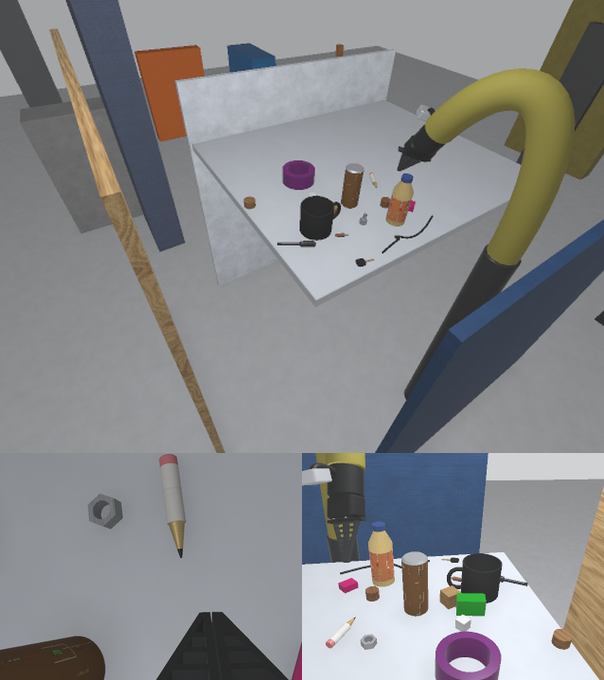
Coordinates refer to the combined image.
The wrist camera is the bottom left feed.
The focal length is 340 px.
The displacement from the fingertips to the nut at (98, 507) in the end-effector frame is four inches left, one inch up and six inches forward.
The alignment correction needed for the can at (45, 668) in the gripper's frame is four inches left and two inches down.
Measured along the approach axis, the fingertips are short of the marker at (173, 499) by five inches.
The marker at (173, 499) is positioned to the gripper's left.
